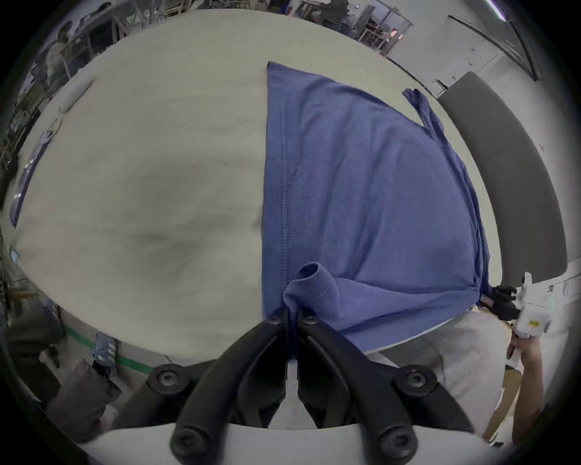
I need to know: is the spot at (439,186) over 100 mm from the camera? Yes
How much is the distance from the spot at (283,105) to the spot at (268,98)? 21 mm
Work out how far the spot at (244,135) is from the camera's viewpoint. 139 mm
In this picture, how far from the camera is the spot at (268,98)? 154 mm
Has the spot at (365,142) got more than 110 mm of space between it and the camera? Yes
What's the z-distance of the spot at (369,111) from the camera? 206 mm
